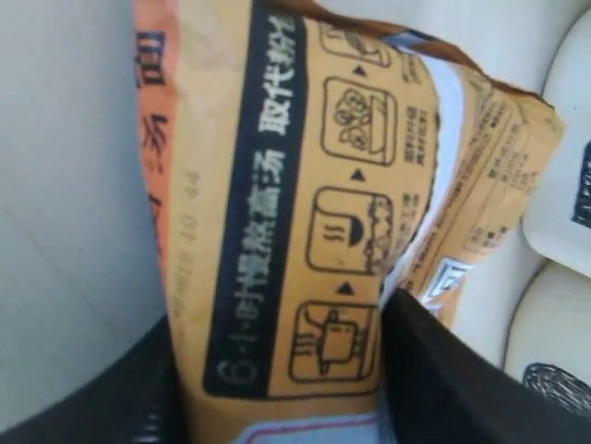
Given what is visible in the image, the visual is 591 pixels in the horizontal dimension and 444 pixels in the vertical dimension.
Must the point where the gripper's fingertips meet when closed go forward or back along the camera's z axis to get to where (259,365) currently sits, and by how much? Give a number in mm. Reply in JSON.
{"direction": "back", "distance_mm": 47}

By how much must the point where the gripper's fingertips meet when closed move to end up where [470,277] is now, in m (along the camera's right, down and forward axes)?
(0.102, 0.011, 0.144)

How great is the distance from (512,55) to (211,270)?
19.6 centimetres

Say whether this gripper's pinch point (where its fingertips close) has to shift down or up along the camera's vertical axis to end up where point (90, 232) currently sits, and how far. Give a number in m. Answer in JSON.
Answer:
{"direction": "up", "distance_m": 0.025}

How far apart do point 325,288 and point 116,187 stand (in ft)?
0.191

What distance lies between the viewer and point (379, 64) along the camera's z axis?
0.254 feet

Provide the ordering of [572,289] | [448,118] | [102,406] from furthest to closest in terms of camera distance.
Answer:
1. [572,289]
2. [448,118]
3. [102,406]

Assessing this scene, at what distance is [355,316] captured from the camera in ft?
0.255

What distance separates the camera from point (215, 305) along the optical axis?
7.0 centimetres

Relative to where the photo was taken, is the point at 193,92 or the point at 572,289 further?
the point at 572,289

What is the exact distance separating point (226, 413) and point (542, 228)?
0.265 m

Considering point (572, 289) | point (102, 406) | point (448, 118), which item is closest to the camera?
point (102, 406)

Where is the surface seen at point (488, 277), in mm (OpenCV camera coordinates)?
(119, 46, 281)

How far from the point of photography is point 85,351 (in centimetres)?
11.3

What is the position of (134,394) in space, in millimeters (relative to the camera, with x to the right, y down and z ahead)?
(-23, 28, 66)

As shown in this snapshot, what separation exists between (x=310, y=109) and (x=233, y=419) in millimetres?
46

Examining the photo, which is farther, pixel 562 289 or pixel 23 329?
pixel 562 289

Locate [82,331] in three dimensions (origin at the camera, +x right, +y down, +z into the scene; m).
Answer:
(-0.051, 0.031, 0.111)

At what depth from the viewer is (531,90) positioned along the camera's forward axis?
235mm

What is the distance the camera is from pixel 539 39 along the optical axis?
222 millimetres

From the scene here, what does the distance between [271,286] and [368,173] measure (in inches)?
0.95

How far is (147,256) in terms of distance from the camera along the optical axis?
0.116 metres

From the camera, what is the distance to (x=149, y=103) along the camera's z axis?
0.068m

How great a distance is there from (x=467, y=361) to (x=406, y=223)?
0.080ft

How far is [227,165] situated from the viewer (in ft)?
0.217

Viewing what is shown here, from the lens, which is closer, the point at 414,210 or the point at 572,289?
the point at 414,210

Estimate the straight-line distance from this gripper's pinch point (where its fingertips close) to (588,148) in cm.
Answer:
19.6
